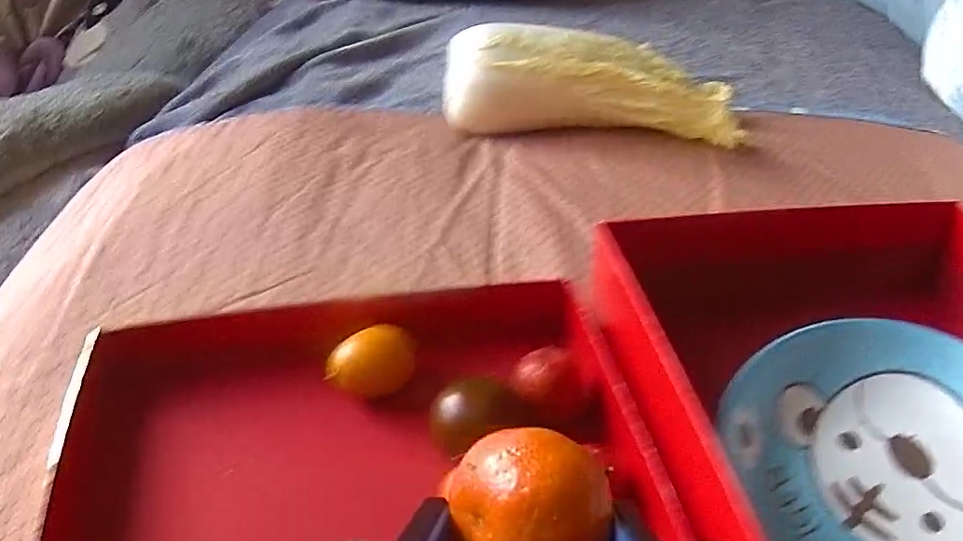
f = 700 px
Prompt: For the blue bear plate at pixel [891, 439] to end up at the red fruit at pixel [549, 385], does it shift right or left?
Response: Left.

Prompt: Can you confirm whether the red fruit at pixel [549, 385] is wider than 1.6 cm?
Response: Yes.

